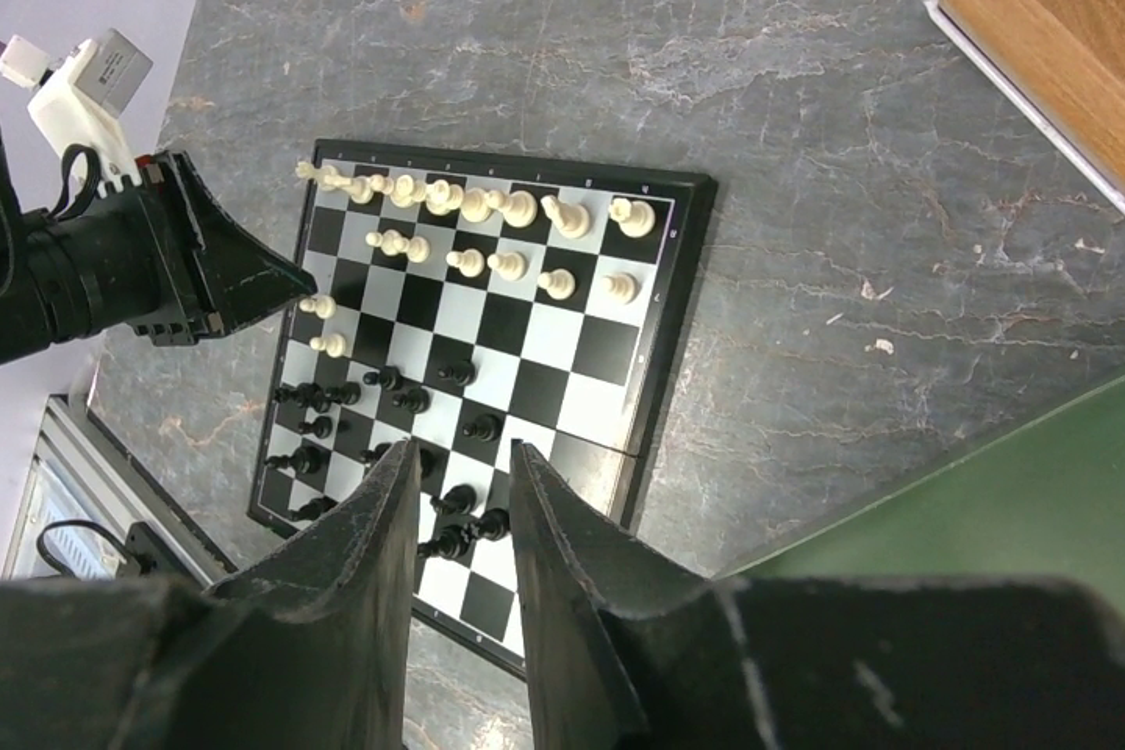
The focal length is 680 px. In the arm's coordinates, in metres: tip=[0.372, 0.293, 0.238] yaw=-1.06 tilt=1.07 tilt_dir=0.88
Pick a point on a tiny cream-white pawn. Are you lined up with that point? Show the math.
Tiny cream-white pawn: at (555, 280)
Going straight down, the gripper lands at: (716, 437)
Offset right in the picture ≈ -0.069 m
Offset up in the picture ≈ 0.082 m
Picture right, in the arm's axes = (cos(yaw), sin(yaw)) = (cos(-1.06), sin(-1.06)) = (0.489, -0.872)
Picture up, in the arm's axes = (-sin(yaw), cos(yaw)) = (0.872, 0.489)
Move = offset right · picture right + offset up · picture up = -0.069 · (0.489, -0.872) + 0.082 · (0.872, 0.489) = (0.038, 0.100) m
New position = tip + move = (0.372, 0.293) + (0.038, 0.100) = (0.410, 0.393) m
Length of the move = √(0.038² + 0.100²) = 0.107 m
Lined up (within 0.02 m)? 0.107 ≥ 0.02, so no
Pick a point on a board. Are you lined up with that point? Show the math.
Board: at (574, 358)
Going straight down, the gripper lands at: (716, 437)
Offset right in the picture ≈ -0.069 m
Offset up in the picture ≈ 0.043 m
Picture right, in the arm's axes = (cos(yaw), sin(yaw)) = (cos(-1.06), sin(-1.06)) = (0.489, -0.872)
Picture up, in the arm's axes = (-sin(yaw), cos(yaw)) = (0.872, 0.489)
Move = offset right · picture right + offset up · picture up = -0.069 · (0.489, -0.872) + 0.043 · (0.872, 0.489) = (0.004, 0.081) m
New position = tip + move = (0.372, 0.293) + (0.004, 0.081) = (0.376, 0.374) m
Length of the move = √(0.004² + 0.081²) = 0.081 m
Lined up (within 0.02 m)? 0.081 ≥ 0.02, so no
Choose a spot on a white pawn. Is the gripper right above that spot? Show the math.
White pawn: at (467, 261)
Going straight down, the gripper lands at: (716, 437)
Offset right in the picture ≈ -0.128 m
Offset up in the picture ≈ 0.101 m
Picture right, in the arm's axes = (cos(yaw), sin(yaw)) = (cos(-1.06), sin(-1.06)) = (0.489, -0.872)
Picture up, in the arm's axes = (-sin(yaw), cos(yaw)) = (0.872, 0.489)
Move = offset right · picture right + offset up · picture up = -0.128 · (0.489, -0.872) + 0.101 · (0.872, 0.489) = (0.025, 0.161) m
New position = tip + move = (0.372, 0.293) + (0.025, 0.161) = (0.397, 0.454) m
Length of the move = √(0.025² + 0.161²) = 0.163 m
Lined up (within 0.02 m)? 0.163 ≥ 0.02, so no
